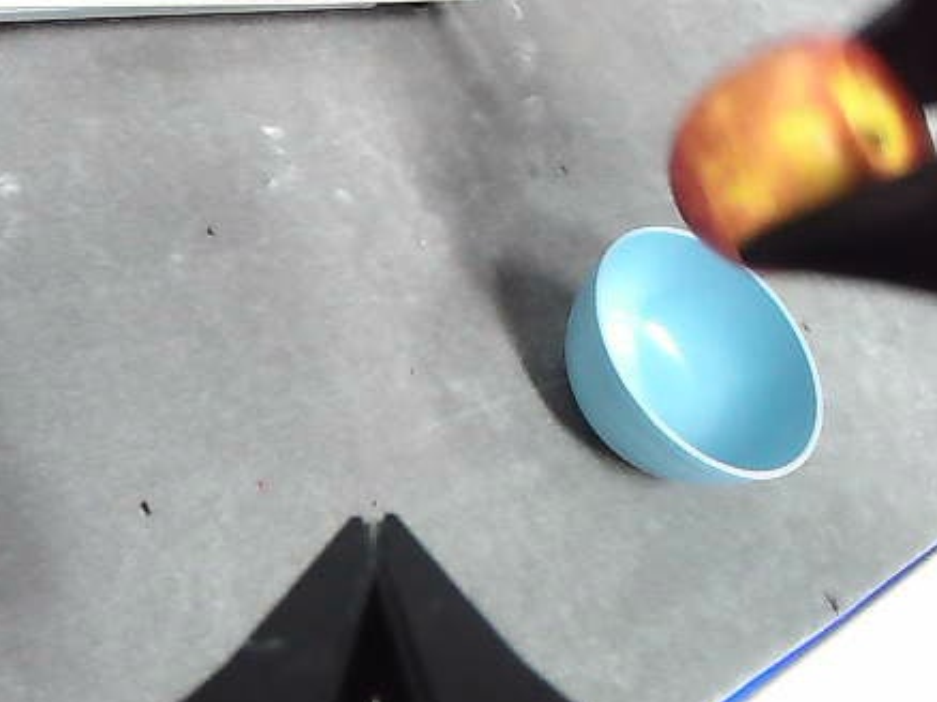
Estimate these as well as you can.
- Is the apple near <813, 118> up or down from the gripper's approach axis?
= up
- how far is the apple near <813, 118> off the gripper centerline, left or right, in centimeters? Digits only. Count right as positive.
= 12.6
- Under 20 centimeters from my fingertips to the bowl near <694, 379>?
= No
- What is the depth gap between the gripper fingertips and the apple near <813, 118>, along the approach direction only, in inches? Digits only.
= 7.0
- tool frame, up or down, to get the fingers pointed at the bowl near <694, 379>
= down
